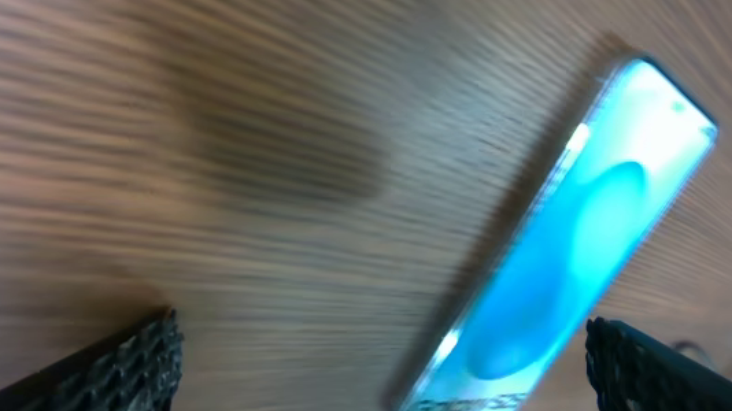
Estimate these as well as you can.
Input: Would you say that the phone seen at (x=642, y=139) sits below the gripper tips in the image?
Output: No.
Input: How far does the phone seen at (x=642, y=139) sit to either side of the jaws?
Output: Roughly 8 centimeters to the right.
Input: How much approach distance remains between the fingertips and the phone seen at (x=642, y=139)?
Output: 6 centimeters from the fingertips.
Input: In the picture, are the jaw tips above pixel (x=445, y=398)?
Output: Yes.
